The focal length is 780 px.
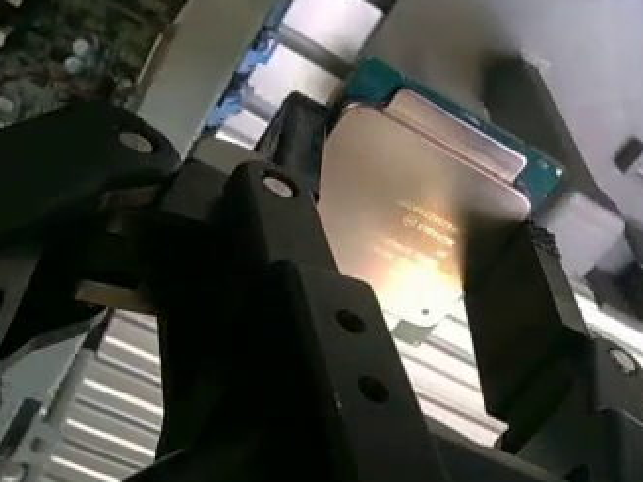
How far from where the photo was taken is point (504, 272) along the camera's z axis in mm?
147

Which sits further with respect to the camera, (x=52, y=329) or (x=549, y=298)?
(x=549, y=298)

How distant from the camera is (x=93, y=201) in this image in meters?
0.10

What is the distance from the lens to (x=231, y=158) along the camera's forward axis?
125 millimetres

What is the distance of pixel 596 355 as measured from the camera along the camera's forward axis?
0.12 meters

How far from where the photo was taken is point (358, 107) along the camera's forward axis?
0.440ft

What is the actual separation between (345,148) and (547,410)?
0.06 metres

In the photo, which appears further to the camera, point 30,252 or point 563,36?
point 563,36

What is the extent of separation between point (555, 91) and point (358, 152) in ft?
0.87

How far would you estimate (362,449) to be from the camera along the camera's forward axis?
7.0cm

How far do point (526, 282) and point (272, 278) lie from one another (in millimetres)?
65

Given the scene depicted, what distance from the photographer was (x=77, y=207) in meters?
0.10

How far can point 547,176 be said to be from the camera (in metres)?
0.14

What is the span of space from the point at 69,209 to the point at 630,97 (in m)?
0.34

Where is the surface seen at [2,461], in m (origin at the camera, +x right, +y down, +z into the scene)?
(-0.121, 0.084, 0.307)

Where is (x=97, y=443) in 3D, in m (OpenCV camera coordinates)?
(-0.148, 0.135, 0.533)

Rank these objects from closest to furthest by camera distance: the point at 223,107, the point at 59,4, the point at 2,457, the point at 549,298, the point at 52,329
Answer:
the point at 52,329
the point at 549,298
the point at 223,107
the point at 2,457
the point at 59,4

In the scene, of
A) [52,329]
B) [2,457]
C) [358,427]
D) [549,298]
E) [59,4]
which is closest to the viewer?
[358,427]

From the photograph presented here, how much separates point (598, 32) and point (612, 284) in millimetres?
145

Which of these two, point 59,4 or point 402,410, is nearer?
point 402,410

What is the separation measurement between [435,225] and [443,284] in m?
0.01

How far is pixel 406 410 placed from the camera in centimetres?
7.8

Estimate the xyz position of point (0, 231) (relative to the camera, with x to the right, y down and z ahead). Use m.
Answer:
(-0.033, -0.001, 0.083)
